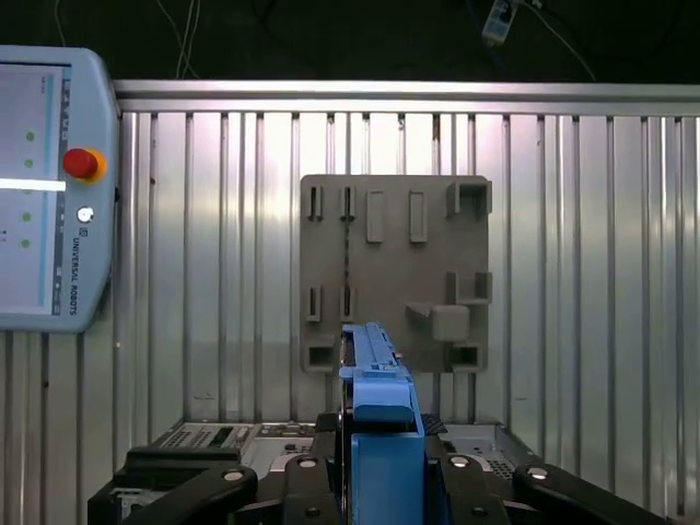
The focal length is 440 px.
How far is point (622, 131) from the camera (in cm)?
49.3
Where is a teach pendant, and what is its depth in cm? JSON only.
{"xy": [44, 186], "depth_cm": 45.0}
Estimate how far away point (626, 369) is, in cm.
48.8
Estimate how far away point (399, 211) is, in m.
0.477
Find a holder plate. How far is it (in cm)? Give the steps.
Position in the image: (394, 275)
Edge pixels: (300, 275), (491, 275)
Apparent size = 491 − 300 = 191 px
Actual size ≈ 20.3 cm
Distance = focal length × actual size / apparent size = 440 × 20.3 / 191 = 46.8 cm
